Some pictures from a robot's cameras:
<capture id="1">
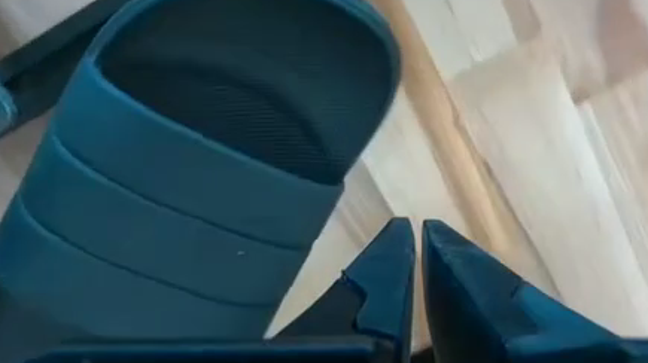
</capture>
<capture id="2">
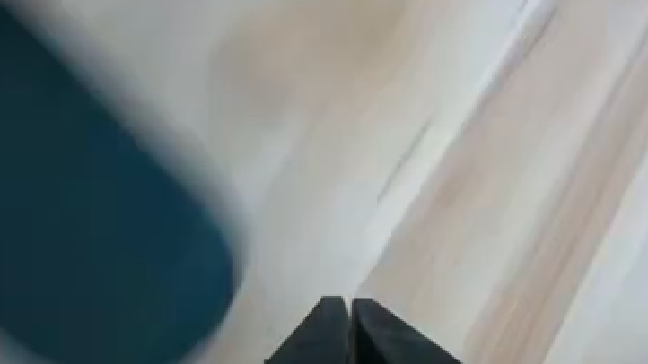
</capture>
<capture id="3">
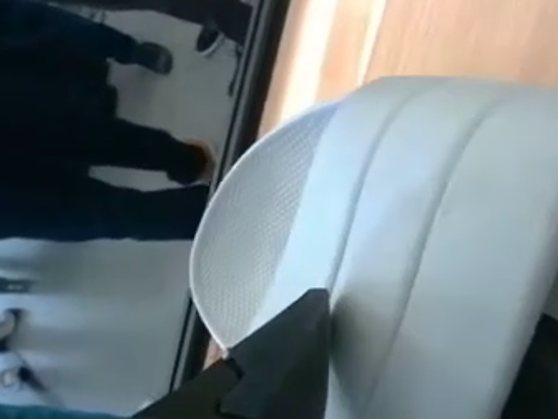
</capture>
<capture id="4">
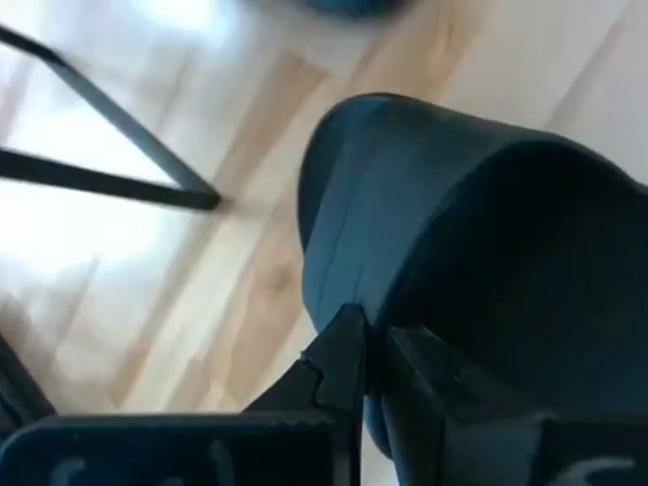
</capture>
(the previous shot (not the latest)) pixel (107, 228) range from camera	57 in
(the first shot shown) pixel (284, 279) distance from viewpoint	6 in
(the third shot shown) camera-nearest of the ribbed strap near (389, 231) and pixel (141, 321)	The ribbed strap near (389, 231)
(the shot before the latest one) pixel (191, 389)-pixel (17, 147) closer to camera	Pixel (191, 389)
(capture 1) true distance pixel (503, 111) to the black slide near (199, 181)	5 in
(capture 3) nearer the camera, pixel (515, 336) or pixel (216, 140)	Pixel (515, 336)
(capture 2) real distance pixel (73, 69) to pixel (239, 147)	2 in
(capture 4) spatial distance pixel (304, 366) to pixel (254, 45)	8 in
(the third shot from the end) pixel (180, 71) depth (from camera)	8 in
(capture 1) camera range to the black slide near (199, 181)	6 in
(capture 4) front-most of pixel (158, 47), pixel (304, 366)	Pixel (304, 366)
